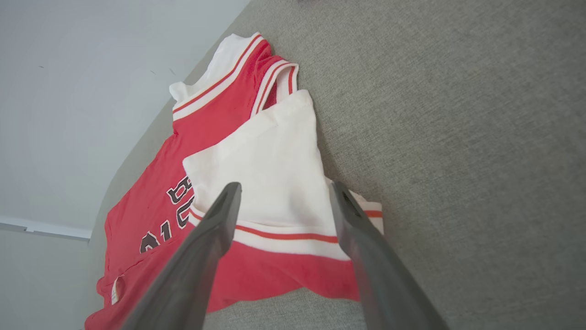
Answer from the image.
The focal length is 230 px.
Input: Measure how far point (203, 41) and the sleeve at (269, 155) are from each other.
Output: About 50.4cm.
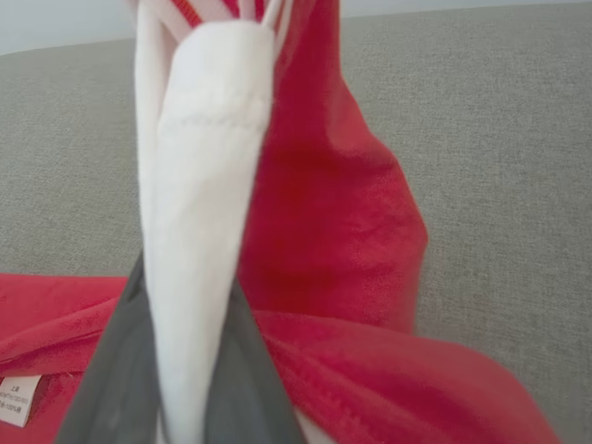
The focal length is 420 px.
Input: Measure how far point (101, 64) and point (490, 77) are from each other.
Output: About 36.0cm.
